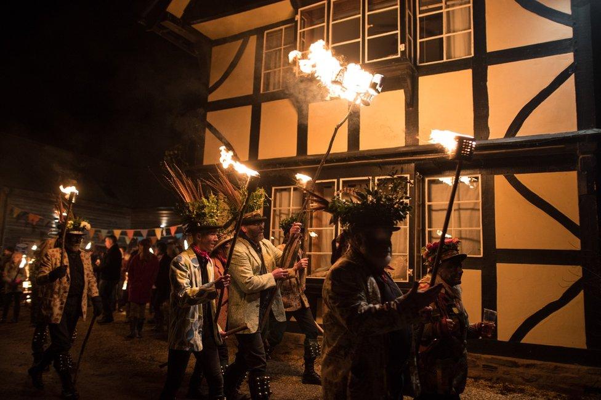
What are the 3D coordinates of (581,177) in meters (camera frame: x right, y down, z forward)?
(4.27, -0.35, 6.49)

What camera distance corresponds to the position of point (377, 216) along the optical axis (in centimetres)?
299

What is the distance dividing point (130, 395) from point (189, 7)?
340 inches

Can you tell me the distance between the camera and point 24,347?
8234mm

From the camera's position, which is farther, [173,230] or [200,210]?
[173,230]

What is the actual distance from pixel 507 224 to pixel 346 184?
301cm

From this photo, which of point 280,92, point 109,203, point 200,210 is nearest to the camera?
point 200,210

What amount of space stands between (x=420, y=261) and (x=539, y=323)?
205cm

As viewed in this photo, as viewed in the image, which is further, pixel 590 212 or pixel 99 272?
pixel 99 272

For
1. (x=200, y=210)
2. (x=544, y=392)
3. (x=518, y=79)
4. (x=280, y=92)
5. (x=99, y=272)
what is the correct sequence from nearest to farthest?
(x=200, y=210) < (x=544, y=392) < (x=518, y=79) < (x=280, y=92) < (x=99, y=272)

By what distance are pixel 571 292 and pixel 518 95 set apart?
10.8ft

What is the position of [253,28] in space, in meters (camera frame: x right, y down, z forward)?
(-1.13, -4.12, 10.23)

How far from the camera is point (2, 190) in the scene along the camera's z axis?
62.2 ft

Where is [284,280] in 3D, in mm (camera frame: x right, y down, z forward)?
(-182, 895, 4770)

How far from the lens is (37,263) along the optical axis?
224 inches

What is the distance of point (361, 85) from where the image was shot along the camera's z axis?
5.27 metres

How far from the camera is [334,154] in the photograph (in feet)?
28.1

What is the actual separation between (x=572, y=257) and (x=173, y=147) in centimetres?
888

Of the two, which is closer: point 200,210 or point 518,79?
point 200,210

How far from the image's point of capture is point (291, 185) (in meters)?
9.15

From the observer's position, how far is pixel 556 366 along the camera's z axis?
6.28 m

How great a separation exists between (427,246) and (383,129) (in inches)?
168

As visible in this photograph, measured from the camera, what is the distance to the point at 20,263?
11.9 meters
